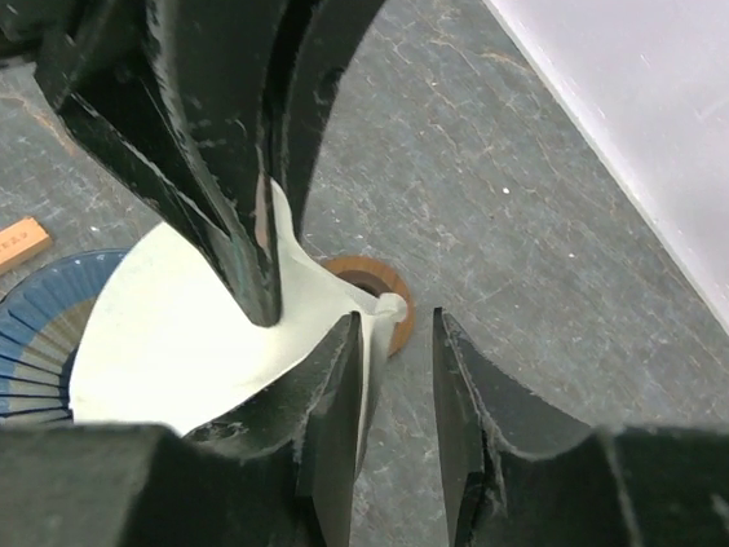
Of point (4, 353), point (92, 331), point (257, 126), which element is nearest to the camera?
point (257, 126)

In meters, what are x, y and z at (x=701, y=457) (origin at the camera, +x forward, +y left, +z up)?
(0.031, -0.020, -0.011)

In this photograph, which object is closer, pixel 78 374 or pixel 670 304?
pixel 78 374

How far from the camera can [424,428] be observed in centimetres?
46.3

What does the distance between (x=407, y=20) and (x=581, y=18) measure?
0.209 m

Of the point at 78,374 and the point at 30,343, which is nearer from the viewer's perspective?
the point at 78,374

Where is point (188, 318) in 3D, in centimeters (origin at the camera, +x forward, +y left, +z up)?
(18.1, 5.5, -1.4)

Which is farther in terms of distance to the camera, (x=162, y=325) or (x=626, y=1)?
(x=626, y=1)

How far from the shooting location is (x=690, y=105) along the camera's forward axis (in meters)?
0.562

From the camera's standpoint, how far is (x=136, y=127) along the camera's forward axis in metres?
0.135

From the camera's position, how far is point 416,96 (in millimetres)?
628

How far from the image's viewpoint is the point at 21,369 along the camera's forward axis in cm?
24.4

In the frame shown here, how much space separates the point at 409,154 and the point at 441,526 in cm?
35.8

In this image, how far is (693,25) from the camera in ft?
1.755

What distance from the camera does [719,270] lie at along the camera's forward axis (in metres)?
0.591

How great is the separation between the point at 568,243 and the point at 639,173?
14.8cm

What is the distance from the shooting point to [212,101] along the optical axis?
0.098 meters

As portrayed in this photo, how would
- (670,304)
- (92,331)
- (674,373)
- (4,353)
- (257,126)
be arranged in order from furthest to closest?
(670,304)
(674,373)
(4,353)
(92,331)
(257,126)

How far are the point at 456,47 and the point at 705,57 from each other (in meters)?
0.279

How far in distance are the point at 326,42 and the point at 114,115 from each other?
5.8 cm

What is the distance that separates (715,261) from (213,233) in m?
0.615

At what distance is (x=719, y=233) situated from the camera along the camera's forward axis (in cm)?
57.8

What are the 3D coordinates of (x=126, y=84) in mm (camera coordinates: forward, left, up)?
(129, 54, 43)
